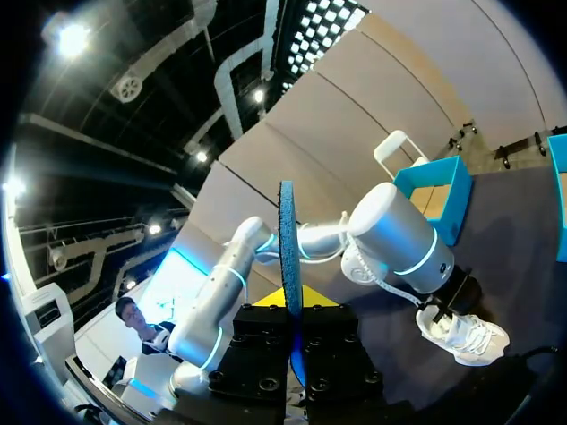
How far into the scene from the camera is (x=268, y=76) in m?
4.90

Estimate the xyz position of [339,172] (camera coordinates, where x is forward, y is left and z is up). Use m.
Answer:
(1.947, -0.605, 0.439)

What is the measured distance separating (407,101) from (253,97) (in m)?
5.13

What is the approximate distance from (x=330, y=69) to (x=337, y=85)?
0.691 feet

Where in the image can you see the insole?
[287, 240]

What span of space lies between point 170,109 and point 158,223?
416.7 centimetres

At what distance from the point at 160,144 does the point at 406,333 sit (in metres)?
6.26

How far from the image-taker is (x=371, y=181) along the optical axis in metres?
1.93

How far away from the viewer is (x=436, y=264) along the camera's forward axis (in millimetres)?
202

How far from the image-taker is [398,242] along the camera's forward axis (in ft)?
0.70

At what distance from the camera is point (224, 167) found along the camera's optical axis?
1620mm

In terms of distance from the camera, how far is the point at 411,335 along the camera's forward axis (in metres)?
0.37

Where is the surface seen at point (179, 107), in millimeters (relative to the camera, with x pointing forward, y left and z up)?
(3967, 2853, 2824)

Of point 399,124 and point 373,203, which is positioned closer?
point 373,203

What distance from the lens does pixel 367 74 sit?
148.8 cm

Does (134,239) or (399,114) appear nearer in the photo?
(399,114)

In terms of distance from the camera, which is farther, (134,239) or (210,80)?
(134,239)

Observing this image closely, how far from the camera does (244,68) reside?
4375 millimetres
